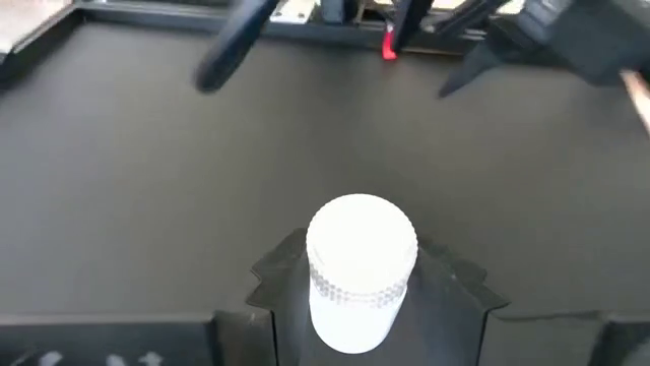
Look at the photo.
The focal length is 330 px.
Pixel (22, 116) vs the white-capped medicine bottle seen at (358, 269), which is nearer the lens?
Answer:
the white-capped medicine bottle seen at (358, 269)
Pixel (133, 46) vs pixel (437, 167), which is nearer the lens?
Answer:
pixel (437, 167)
Pixel (254, 196) vs pixel (80, 70), which is nearer the lens?
Answer:
pixel (254, 196)
Please give distance of pixel (437, 167) from the white-capped medicine bottle seen at (358, 269).
Answer:
23.0 centimeters
What's the spatial distance between pixel (145, 212) and pixel (610, 256)?
Answer:
36.5 centimeters
Find the distance between pixel (610, 256) and the camera.
Answer:
24.3 centimeters
